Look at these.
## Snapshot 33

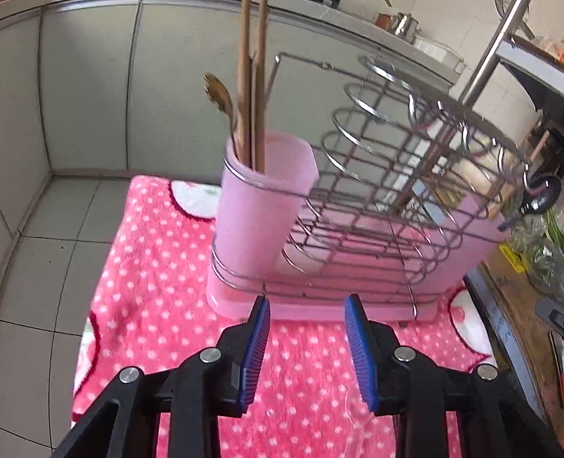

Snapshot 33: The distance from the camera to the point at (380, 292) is 273 millimeters.
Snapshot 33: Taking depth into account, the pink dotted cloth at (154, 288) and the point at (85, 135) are 915 millimeters apart.
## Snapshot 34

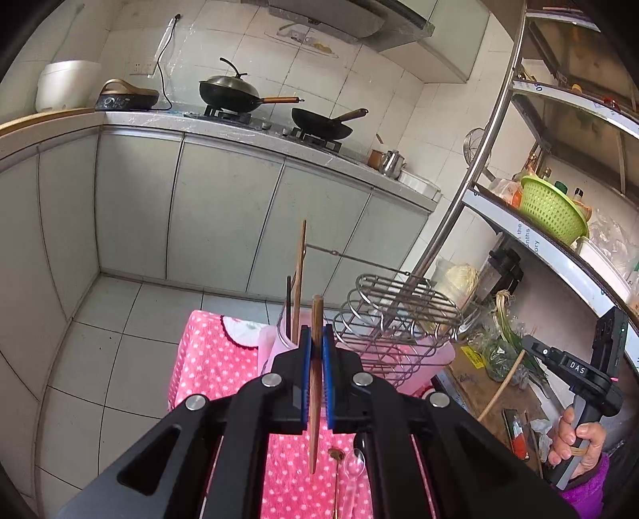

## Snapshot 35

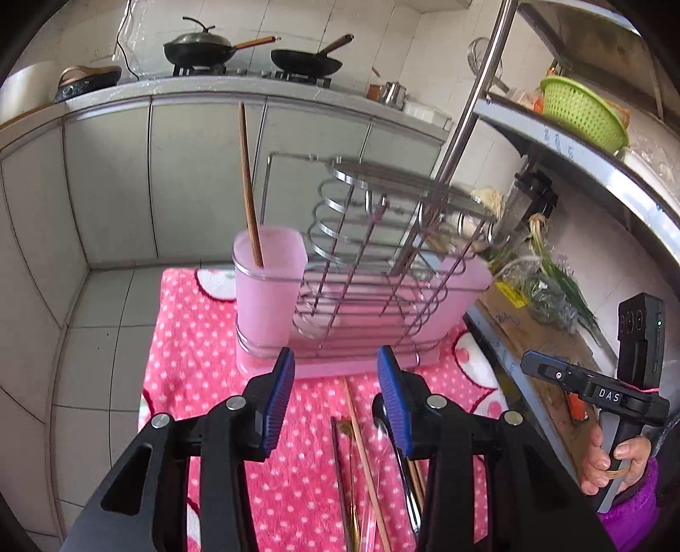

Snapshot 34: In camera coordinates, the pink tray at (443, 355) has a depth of 318 millimeters.
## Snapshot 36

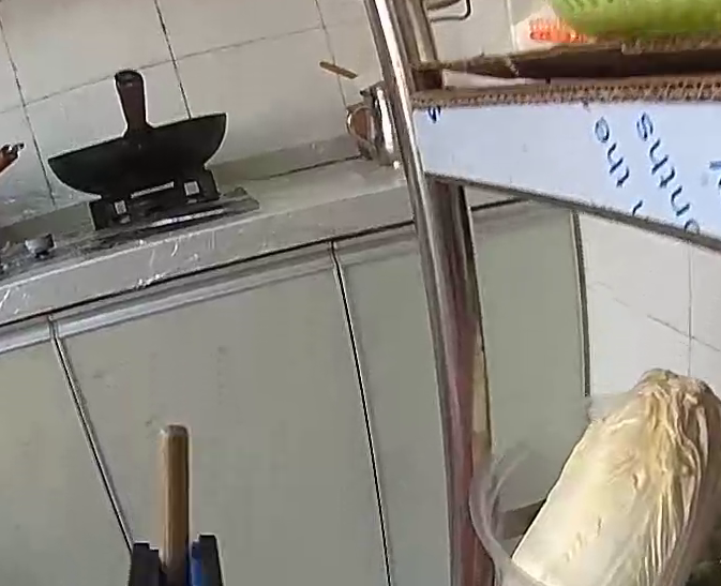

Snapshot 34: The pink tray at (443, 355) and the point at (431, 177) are 1169 millimeters apart.
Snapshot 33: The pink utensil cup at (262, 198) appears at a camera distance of 166 millimeters.
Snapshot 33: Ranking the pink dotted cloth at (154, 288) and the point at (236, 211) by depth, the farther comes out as the pink dotted cloth at (154, 288).
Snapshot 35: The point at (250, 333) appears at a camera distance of 245 millimeters.
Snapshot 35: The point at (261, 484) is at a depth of 199 millimeters.
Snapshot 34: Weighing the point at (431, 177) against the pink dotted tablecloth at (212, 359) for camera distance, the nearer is the pink dotted tablecloth at (212, 359).
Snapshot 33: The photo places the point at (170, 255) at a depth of 286 millimeters.
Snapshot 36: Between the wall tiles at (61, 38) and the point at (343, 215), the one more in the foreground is the point at (343, 215).
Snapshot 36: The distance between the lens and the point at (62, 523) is 889 millimeters.
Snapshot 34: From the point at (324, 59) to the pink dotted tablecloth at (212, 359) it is 1555 millimeters.
